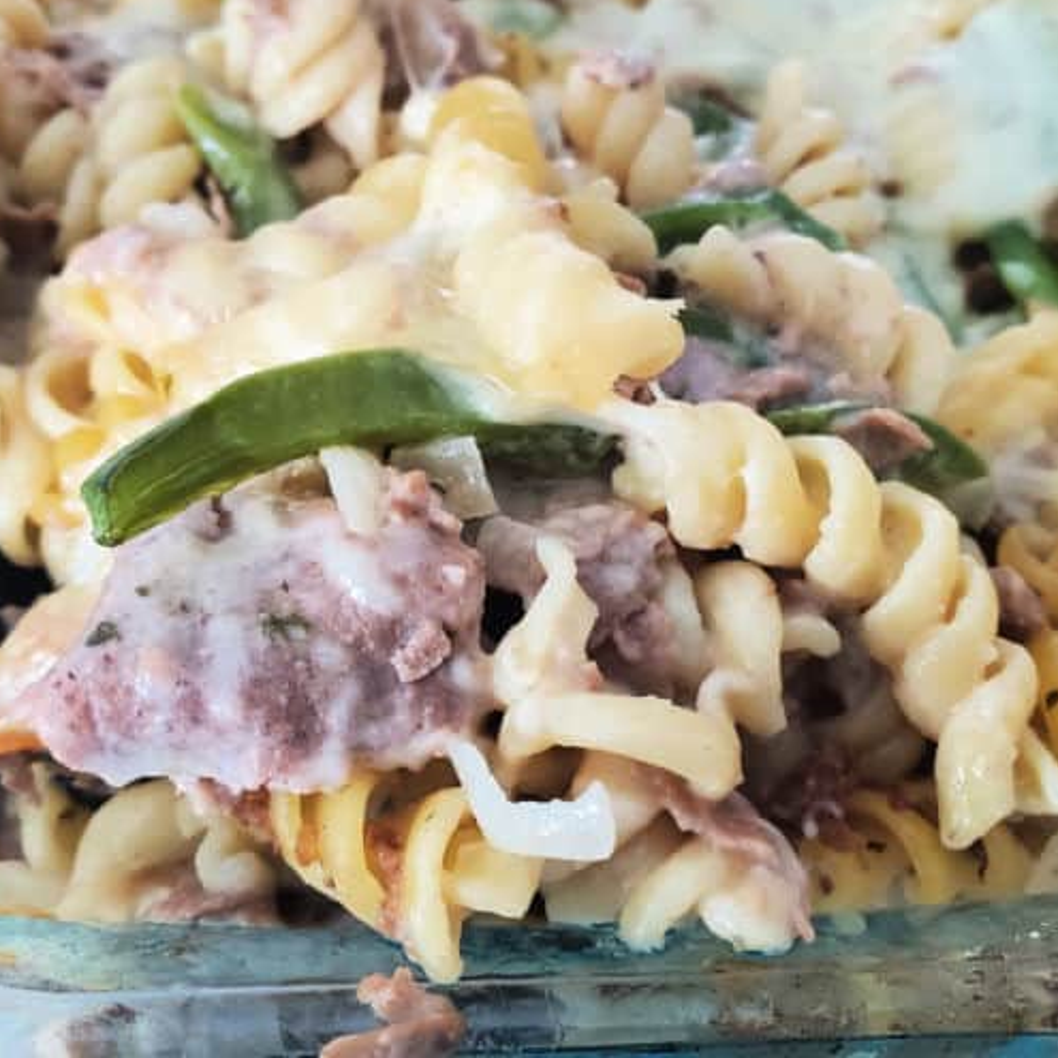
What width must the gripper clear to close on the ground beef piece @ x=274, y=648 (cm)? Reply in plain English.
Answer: Around 3 cm across.
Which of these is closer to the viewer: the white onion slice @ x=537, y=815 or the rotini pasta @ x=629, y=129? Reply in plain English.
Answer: The white onion slice is nearer.
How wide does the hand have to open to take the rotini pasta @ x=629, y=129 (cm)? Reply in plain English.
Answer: Just about 1 cm.
